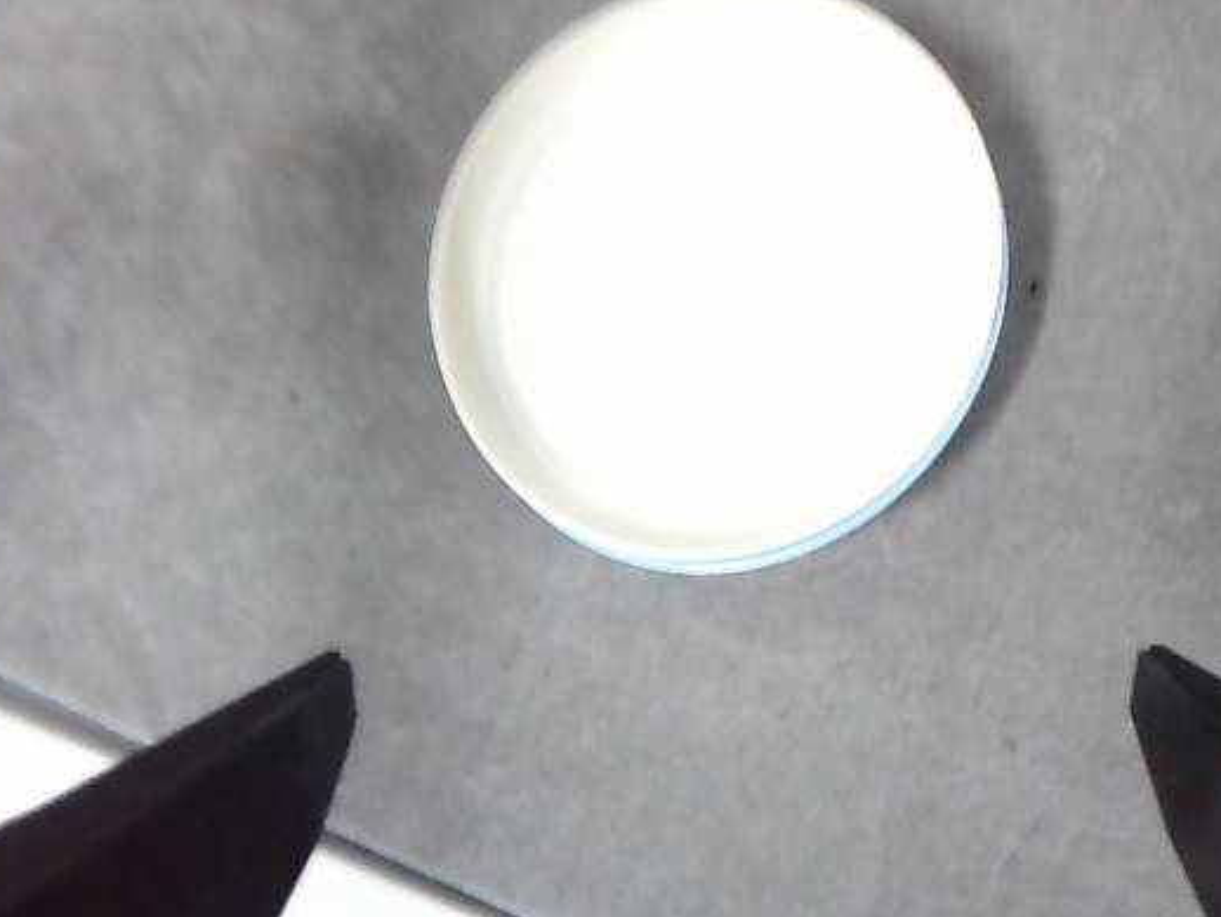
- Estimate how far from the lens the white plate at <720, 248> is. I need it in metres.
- 0.390 m
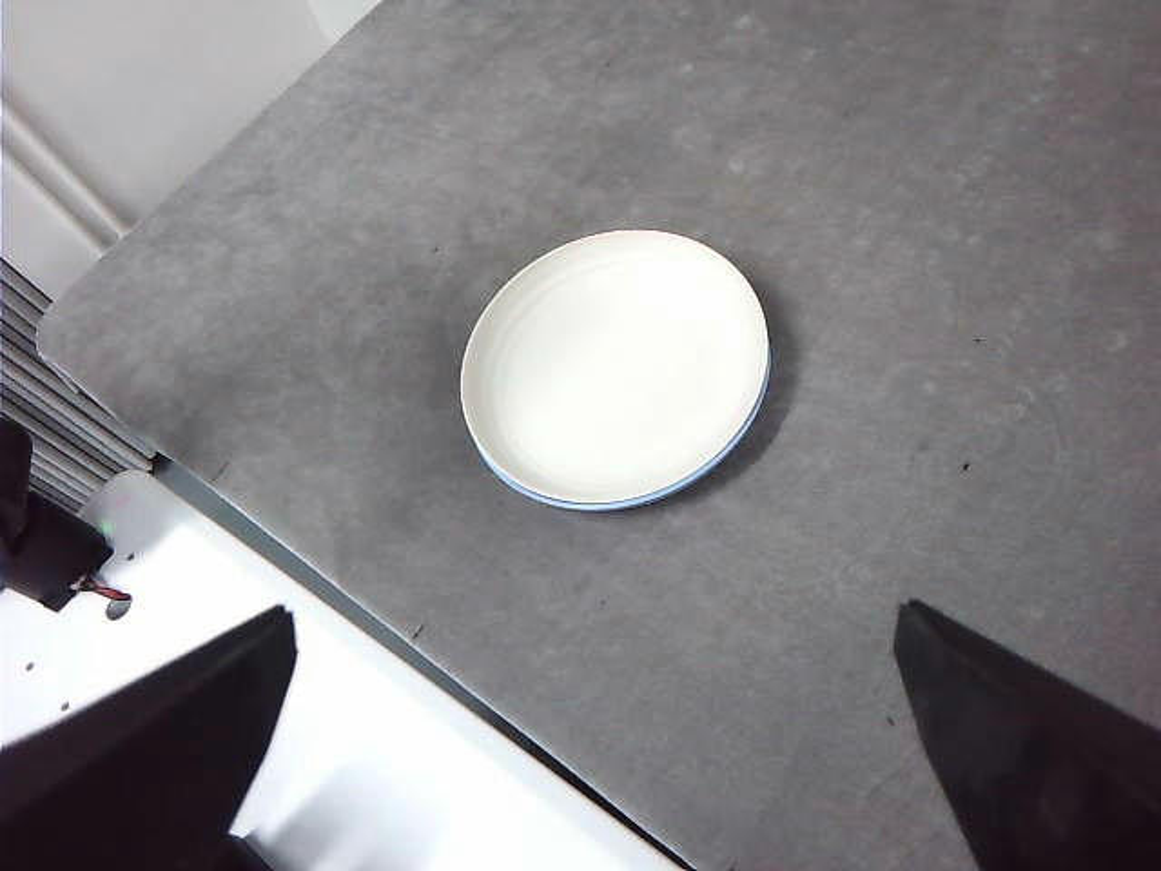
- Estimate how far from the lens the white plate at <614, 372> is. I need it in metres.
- 0.543 m
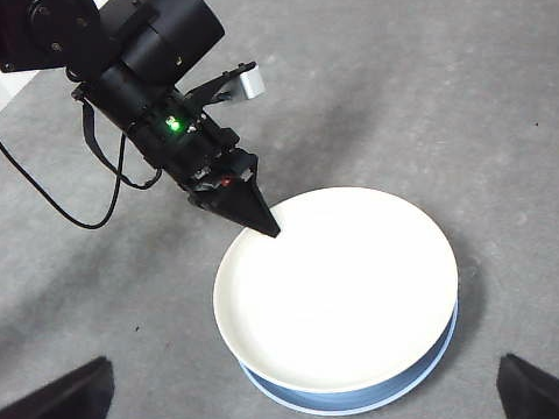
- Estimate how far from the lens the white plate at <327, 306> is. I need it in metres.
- 0.446 m
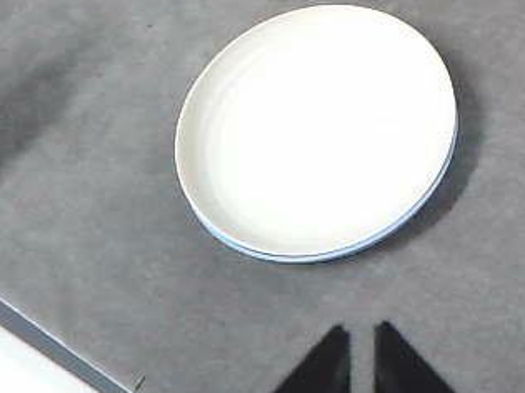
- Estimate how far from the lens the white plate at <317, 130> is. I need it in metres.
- 0.547 m
